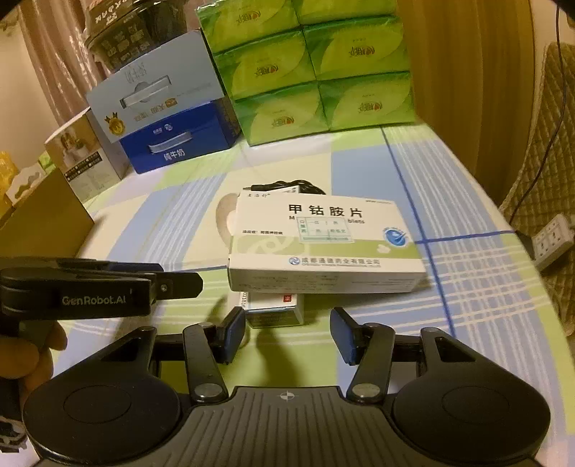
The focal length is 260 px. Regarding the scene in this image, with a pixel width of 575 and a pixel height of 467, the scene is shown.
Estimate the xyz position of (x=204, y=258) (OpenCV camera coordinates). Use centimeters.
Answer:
(-7.9, 1.0, 25.0)

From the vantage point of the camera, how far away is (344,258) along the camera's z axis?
6.06 inches

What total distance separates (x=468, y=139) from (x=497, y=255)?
57.2cm

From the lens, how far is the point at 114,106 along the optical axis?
0.368m

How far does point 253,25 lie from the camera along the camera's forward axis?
265mm

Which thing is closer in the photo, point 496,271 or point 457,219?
point 496,271

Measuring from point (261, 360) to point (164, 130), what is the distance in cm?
42.3

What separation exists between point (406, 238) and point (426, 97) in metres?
0.528

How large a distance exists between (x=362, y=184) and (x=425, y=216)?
3.10 inches

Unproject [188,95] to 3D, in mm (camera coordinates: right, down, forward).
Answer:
(-158, -247, 360)

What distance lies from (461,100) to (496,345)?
0.622 meters

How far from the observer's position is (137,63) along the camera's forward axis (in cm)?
31.2

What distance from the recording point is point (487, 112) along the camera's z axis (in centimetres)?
48.0

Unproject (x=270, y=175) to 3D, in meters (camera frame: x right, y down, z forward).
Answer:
(-0.021, -0.091, 0.325)

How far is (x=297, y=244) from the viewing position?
158 millimetres

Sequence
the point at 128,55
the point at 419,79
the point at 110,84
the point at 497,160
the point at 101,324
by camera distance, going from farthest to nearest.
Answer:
the point at 497,160 > the point at 419,79 > the point at 110,84 > the point at 128,55 > the point at 101,324

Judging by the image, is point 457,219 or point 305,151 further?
point 305,151

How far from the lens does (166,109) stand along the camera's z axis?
0.380m

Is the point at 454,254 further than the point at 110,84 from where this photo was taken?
No

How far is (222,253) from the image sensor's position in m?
0.249

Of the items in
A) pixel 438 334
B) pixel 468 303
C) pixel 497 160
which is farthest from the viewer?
pixel 497 160

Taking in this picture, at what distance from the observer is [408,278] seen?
6.19 inches

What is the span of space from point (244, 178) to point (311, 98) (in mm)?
149
